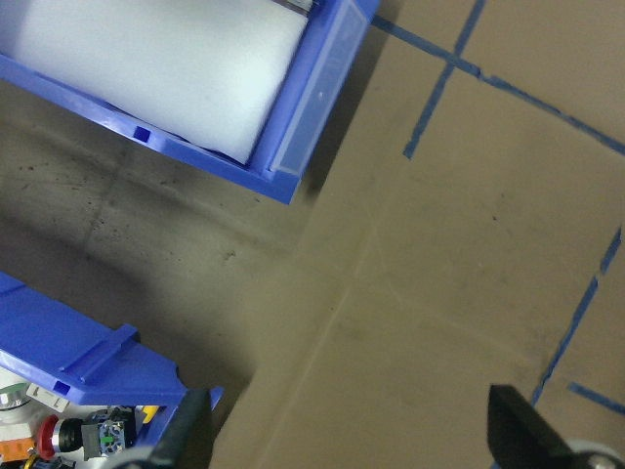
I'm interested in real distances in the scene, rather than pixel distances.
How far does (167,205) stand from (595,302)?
1.488 feet

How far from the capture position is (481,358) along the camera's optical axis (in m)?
0.47

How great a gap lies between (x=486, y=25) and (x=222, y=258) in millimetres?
349

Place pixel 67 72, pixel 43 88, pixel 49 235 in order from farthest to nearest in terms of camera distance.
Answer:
pixel 49 235
pixel 67 72
pixel 43 88

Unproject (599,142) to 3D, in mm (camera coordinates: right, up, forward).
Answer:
(289, 94, 460)

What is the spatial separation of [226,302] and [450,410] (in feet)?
0.86

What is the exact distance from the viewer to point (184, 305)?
45.6 centimetres

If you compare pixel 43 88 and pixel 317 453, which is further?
pixel 317 453

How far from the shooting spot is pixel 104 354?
15.23 inches

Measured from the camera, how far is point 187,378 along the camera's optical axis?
46.3 cm

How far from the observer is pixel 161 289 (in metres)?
0.45

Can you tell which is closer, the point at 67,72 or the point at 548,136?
the point at 67,72

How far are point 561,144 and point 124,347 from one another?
1.561ft

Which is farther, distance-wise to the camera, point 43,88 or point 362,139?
point 362,139

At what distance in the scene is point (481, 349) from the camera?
0.47 meters

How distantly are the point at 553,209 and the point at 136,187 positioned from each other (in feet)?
1.38

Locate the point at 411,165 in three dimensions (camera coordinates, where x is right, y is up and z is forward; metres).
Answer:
(0.095, 0.068, 0.453)

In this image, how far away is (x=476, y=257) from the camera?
465 millimetres

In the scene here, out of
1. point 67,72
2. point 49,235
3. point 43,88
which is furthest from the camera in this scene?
point 49,235

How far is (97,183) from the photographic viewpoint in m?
0.44

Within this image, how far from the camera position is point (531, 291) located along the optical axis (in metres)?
0.47

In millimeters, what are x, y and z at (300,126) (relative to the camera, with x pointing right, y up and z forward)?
(-13, 89, 376)

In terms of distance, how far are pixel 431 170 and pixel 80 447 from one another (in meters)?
0.43
